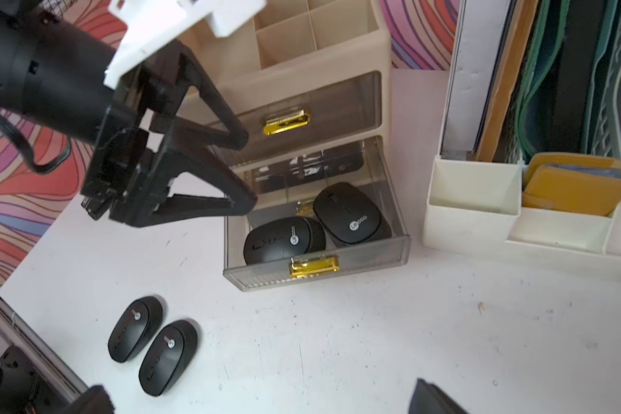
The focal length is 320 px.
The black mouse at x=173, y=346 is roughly 5.9 cm across.
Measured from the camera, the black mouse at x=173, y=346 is 44.4 cm away.
